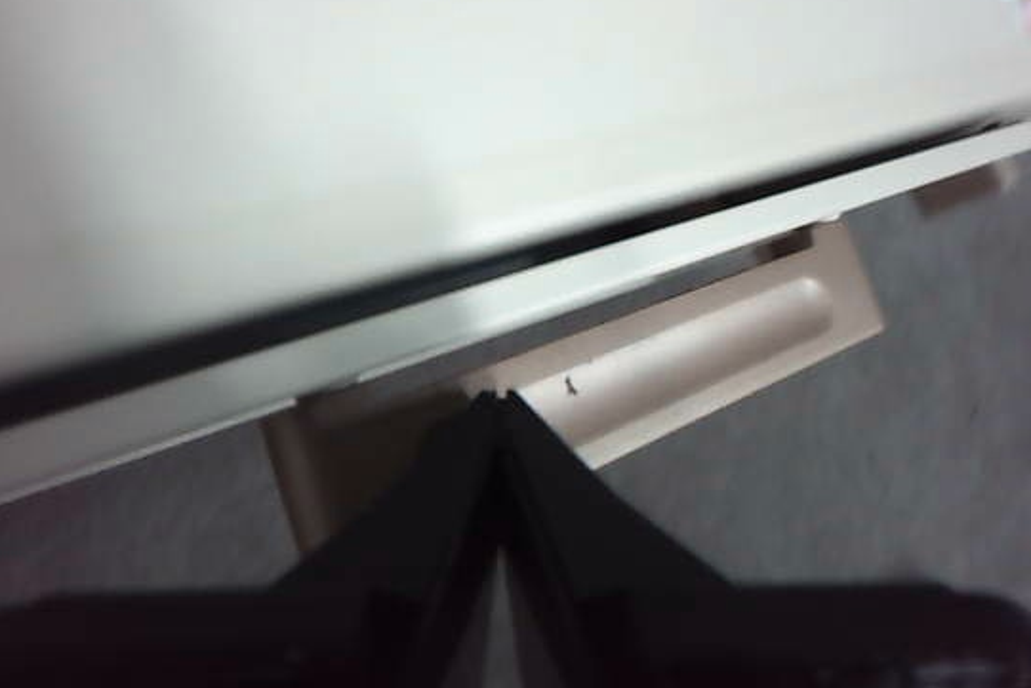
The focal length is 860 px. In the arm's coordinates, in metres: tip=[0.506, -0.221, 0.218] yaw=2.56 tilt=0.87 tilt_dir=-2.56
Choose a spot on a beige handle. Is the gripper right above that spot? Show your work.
Beige handle: at (711, 361)
Spot straight below the gripper: (246, 560)
Gap right in the image: about 0.045 m
Gap up in the image: about 0.021 m
Image right, in the arm's axes = (cos(yaw), sin(yaw)) = (cos(2.56), sin(2.56)) = (-0.836, 0.549)
Image up, in the arm's axes = (-sin(yaw), cos(yaw)) = (-0.549, -0.836)
Move = gap right * image right + gap up * image up = 0.045 * (-0.836, 0.549) + 0.021 * (-0.549, -0.836) = (-0.049, 0.007) m
Target = tip + move = (0.506, -0.221) + (-0.049, 0.007) = (0.457, -0.214) m
Length of the move = sqrt((-0.049)^2 + 0.007^2) = 0.049 m
Lined up (within 0.02 m)? 0.049 >= 0.02, so no
